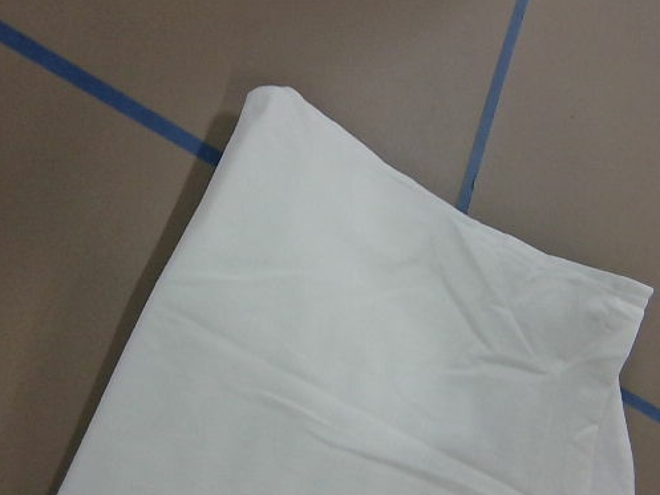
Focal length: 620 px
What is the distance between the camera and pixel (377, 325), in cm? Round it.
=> Around 37 centimetres.
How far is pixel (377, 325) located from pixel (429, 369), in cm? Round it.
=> Around 4 centimetres.
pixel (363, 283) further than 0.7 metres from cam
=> No.
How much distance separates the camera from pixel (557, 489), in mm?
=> Around 400 millimetres.
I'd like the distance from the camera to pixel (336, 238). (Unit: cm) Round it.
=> Around 37 centimetres.
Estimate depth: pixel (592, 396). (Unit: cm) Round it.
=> Around 43 centimetres.
